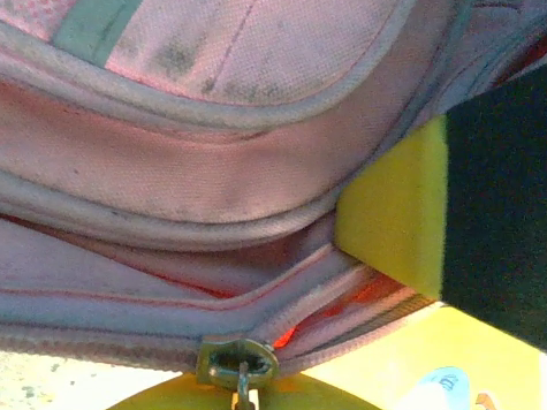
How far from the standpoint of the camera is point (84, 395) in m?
0.148

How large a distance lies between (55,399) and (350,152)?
125 mm

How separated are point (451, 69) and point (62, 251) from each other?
0.121m

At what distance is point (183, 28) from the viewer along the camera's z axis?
9.3 cm

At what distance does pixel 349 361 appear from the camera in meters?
0.191

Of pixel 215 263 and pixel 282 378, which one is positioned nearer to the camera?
pixel 282 378

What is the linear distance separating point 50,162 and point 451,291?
3.30 inches

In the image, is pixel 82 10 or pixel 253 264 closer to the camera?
pixel 82 10

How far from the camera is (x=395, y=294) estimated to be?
10.0cm

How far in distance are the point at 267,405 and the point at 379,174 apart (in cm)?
5.3

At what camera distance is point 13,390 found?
5.42 inches

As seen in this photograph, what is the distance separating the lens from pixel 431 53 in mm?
139

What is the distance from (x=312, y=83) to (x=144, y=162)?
44mm

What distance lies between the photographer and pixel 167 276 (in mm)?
106

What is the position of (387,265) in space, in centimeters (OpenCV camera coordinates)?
(2.2, 1.2, 9.0)

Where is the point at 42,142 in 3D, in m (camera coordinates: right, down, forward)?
(-0.050, -0.013, 0.093)

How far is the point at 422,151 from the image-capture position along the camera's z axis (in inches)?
3.40

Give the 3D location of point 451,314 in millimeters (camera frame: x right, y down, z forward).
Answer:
(81, 50, 209)

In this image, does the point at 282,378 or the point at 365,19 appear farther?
the point at 365,19

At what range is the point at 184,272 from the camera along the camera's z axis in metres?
0.107

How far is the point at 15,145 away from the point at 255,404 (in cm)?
7.2
